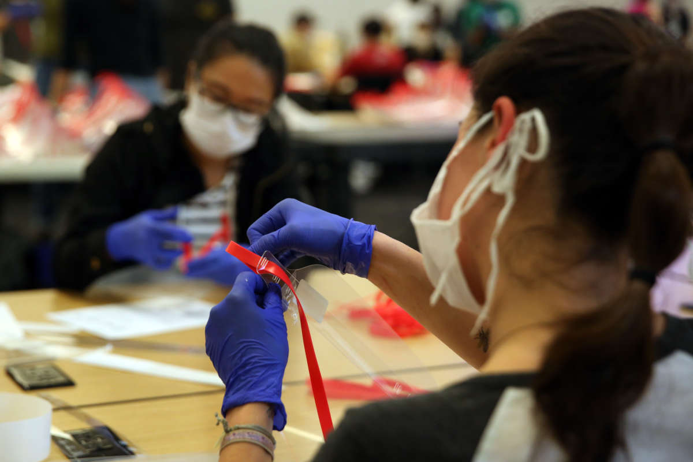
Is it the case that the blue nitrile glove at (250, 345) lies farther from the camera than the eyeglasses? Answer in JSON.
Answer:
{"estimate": false}
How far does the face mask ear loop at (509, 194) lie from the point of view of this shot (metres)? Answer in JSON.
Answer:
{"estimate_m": 1.045}
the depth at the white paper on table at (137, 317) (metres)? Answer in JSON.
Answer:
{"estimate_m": 1.668}
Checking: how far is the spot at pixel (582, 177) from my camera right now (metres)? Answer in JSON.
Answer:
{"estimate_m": 0.999}
